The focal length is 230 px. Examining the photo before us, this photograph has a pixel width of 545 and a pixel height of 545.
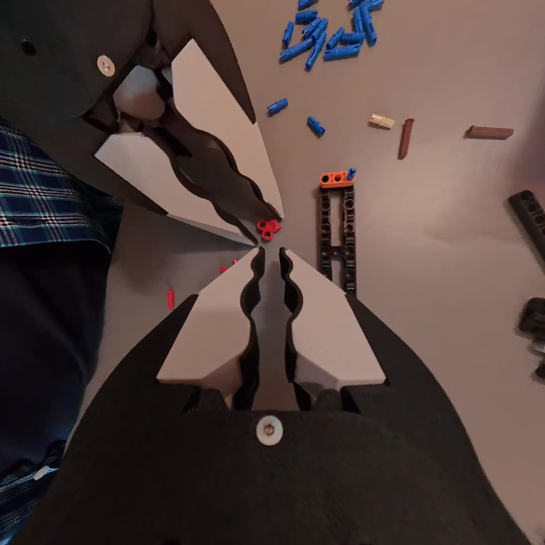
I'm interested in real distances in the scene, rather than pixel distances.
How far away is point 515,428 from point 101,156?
28.6 cm

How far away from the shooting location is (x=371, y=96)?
0.531 ft

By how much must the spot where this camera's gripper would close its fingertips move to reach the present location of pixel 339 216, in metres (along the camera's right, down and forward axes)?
(0.049, -0.026, 0.015)

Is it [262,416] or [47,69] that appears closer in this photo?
[262,416]

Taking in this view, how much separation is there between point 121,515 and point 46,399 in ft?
0.69

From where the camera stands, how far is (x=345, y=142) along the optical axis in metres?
0.17

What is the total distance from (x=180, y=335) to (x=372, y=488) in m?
0.06

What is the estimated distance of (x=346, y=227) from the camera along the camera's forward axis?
160 millimetres

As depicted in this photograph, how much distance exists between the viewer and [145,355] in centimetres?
6.9

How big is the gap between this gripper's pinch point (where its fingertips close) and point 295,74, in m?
0.14

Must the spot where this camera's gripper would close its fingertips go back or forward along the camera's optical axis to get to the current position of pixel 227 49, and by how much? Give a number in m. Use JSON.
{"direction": "back", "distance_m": 0.051}

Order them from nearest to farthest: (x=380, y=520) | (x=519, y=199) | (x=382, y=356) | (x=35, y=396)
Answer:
(x=380, y=520) → (x=382, y=356) → (x=519, y=199) → (x=35, y=396)

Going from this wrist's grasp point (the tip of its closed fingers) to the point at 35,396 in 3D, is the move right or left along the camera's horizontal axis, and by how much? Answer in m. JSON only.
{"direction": "left", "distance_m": 0.175}

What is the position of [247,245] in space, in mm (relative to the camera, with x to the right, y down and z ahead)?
(-20, -21, 181)

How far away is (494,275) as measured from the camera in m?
0.15

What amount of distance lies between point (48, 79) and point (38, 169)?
0.319ft

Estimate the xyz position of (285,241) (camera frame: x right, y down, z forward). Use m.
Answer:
(0.010, -0.024, 0.175)

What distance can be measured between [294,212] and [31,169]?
0.18 m

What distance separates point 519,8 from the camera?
144 millimetres

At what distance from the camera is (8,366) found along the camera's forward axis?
150 millimetres

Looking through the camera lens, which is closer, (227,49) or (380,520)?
(380,520)

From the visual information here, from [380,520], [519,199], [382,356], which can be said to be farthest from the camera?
[519,199]

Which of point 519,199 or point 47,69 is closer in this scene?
point 47,69

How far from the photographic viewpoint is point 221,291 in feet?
0.31

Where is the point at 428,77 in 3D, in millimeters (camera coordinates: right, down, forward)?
(106, -132, 155)

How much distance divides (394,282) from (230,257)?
123mm

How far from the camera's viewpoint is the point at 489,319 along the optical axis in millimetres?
149
